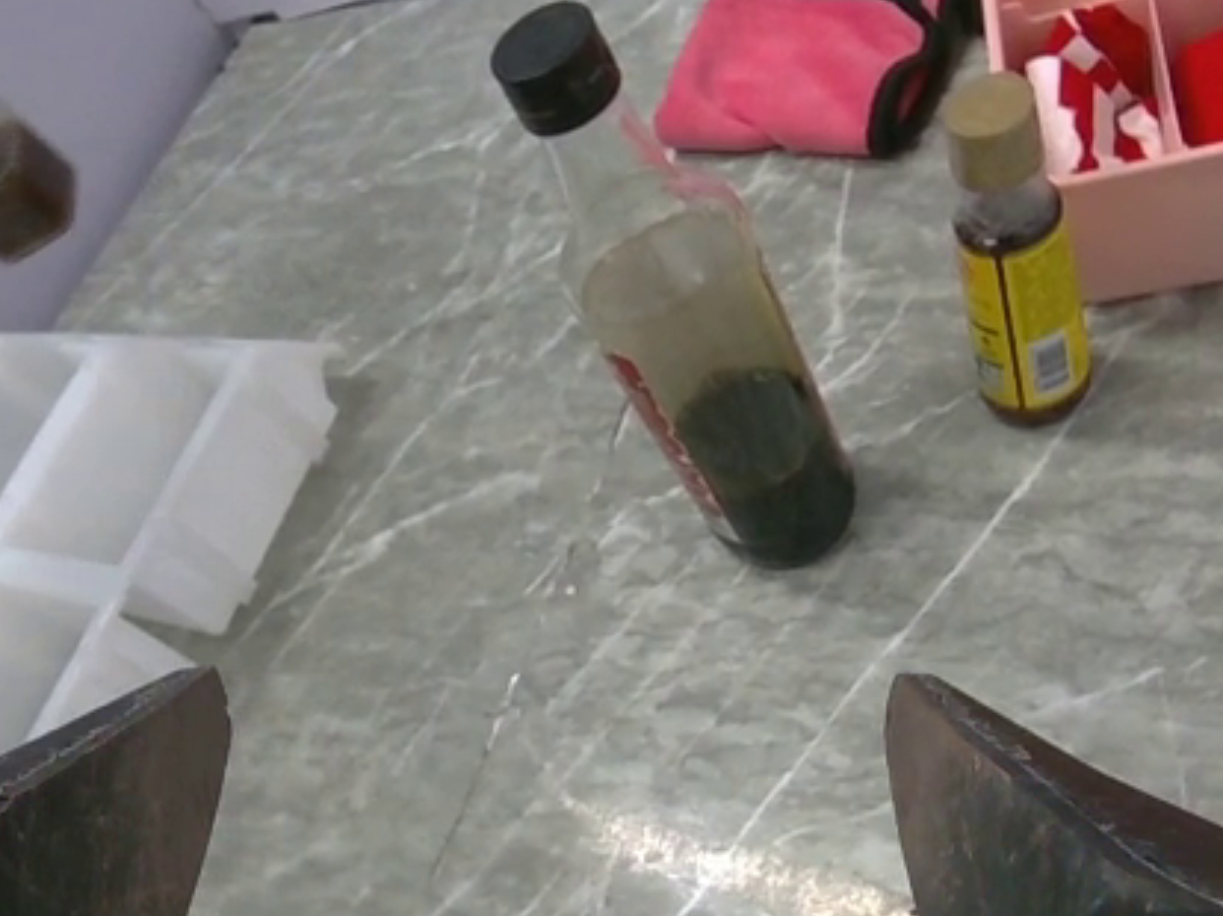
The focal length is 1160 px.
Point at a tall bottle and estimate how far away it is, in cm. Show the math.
Location: (663, 267)
Edges: (587, 329), (754, 246)
Apparent span = √((754 - 587)² + (329 - 246)²) = 186 px
True span ≈ 5.9 cm
Distance from the camera = focal length × true span / apparent span = 1160 × 5.9 / 186 = 36.8 cm
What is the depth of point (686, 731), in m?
0.475
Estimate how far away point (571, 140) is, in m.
0.325
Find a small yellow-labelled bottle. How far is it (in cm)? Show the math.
Location: (1011, 223)
Edges: (960, 259), (1068, 241)
Apparent span = √((1068 - 960)² + (259 - 241)²) = 109 px
True span ≈ 3.7 cm
Distance from the camera = focal length × true span / apparent span = 1160 × 3.7 / 109 = 39.4 cm
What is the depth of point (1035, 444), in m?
0.474
